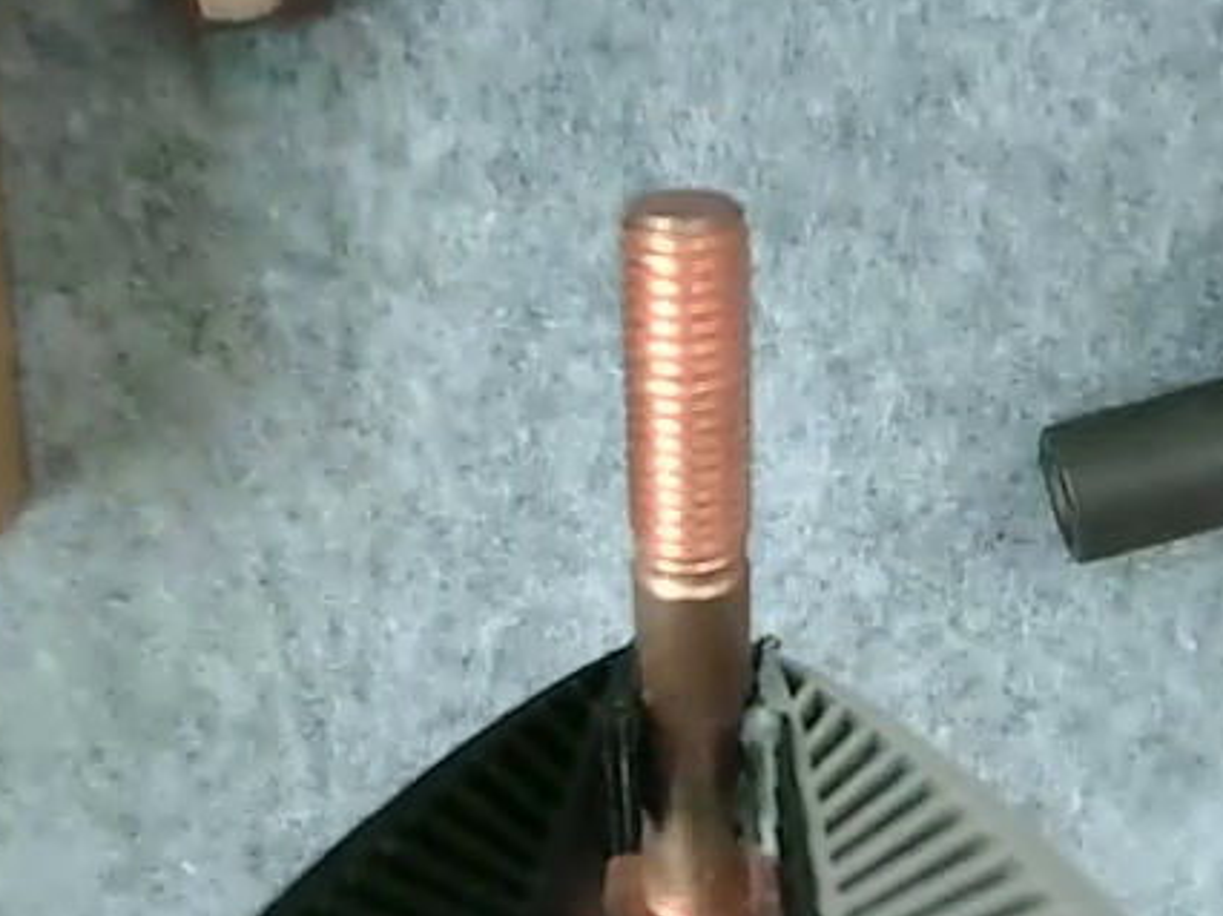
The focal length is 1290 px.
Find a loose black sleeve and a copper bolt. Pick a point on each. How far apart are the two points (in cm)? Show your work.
Loose black sleeve: pixel (1201, 458), depth ≈ 15.4 cm
Copper bolt: pixel (690, 458), depth ≈ 10.6 cm
Gap across the image ≈ 5.9 cm
Depth gap = 15.4 − 10.6 = 4.8 cm
Straight-line distance = √(gap across the image² + depth gap²) = √(5.9² + 4.8²) = 7.6 cm
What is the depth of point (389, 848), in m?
0.097
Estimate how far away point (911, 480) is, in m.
0.169
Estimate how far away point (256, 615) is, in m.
0.178
